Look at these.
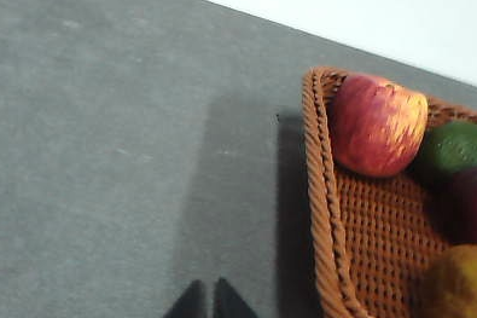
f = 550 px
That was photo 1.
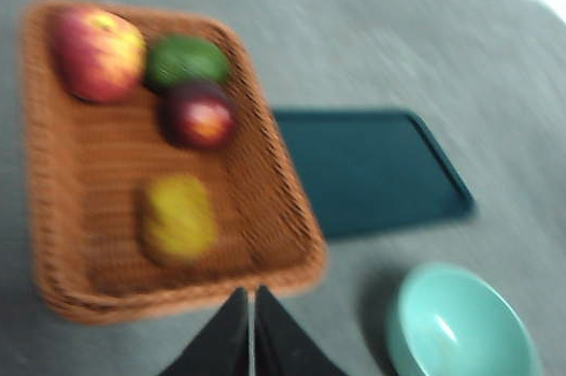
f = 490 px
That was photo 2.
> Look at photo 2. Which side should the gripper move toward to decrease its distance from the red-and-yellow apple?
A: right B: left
B
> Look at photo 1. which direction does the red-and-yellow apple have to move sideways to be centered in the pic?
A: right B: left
B
